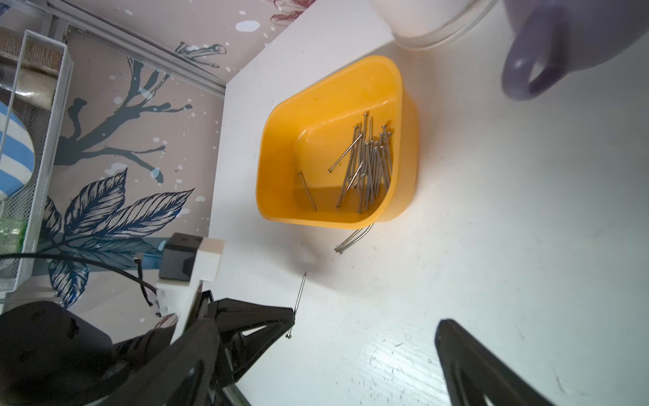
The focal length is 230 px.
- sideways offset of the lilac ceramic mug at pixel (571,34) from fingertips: Right by 135 mm.
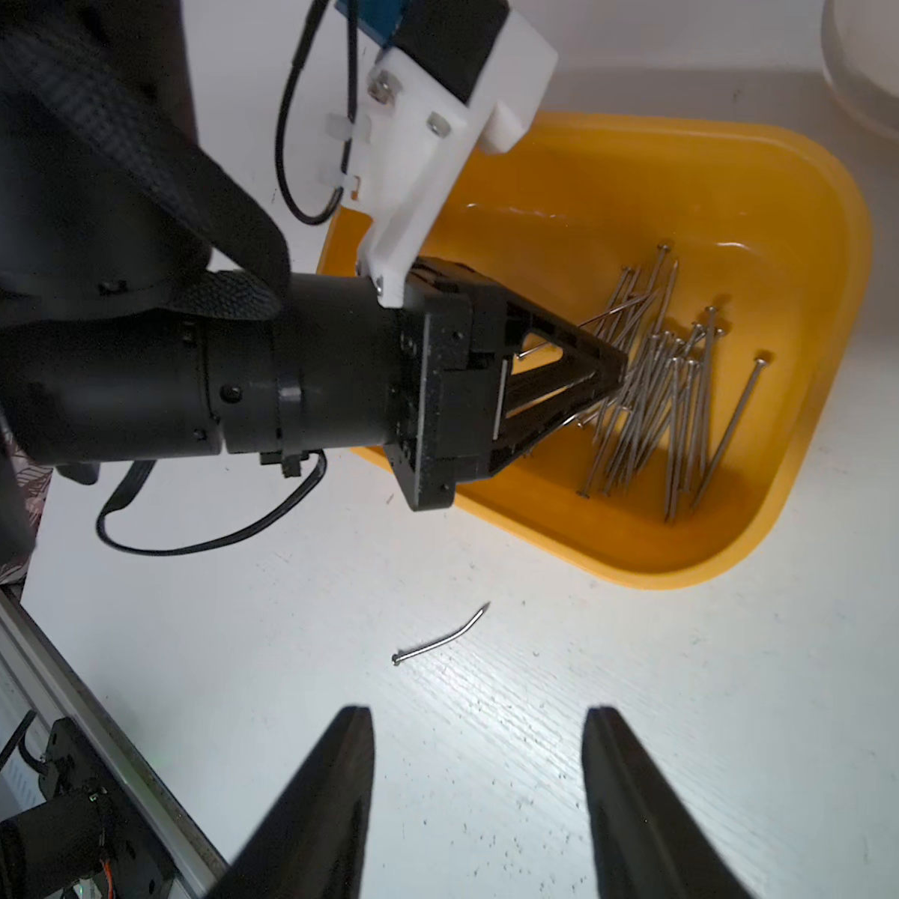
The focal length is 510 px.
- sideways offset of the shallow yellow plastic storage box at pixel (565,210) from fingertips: Right by 47 mm.
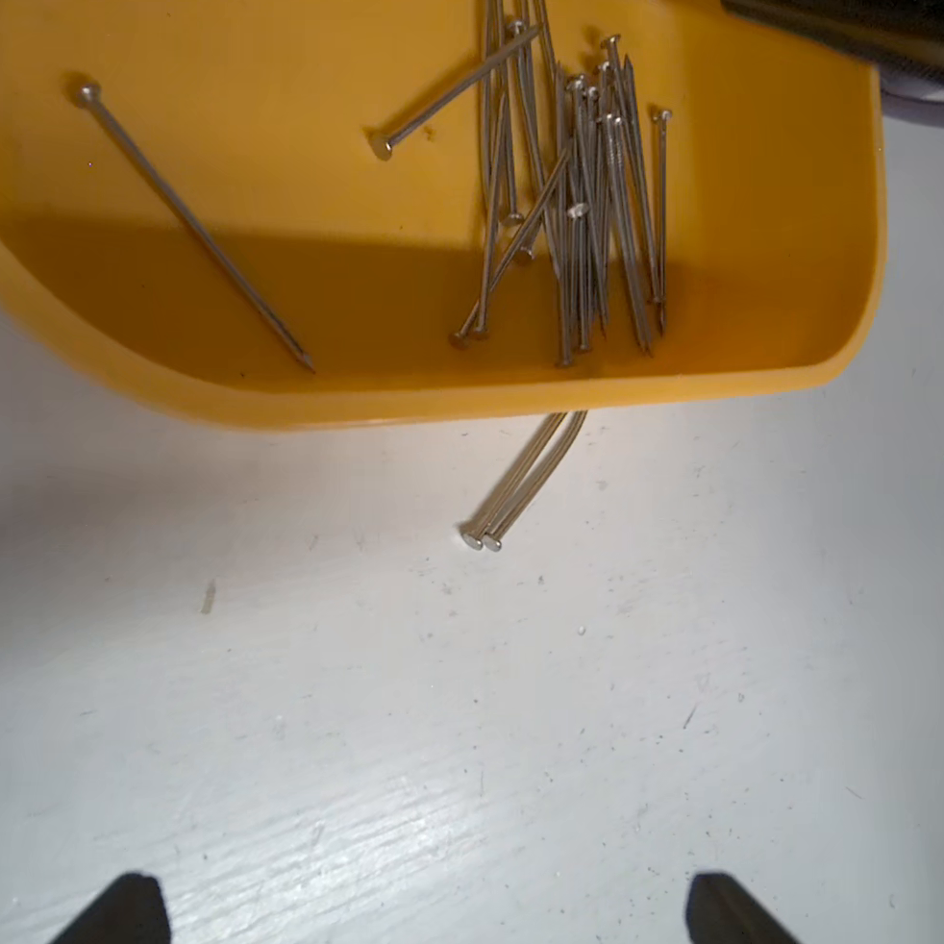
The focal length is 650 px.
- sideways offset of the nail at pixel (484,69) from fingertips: Right by 15 mm.
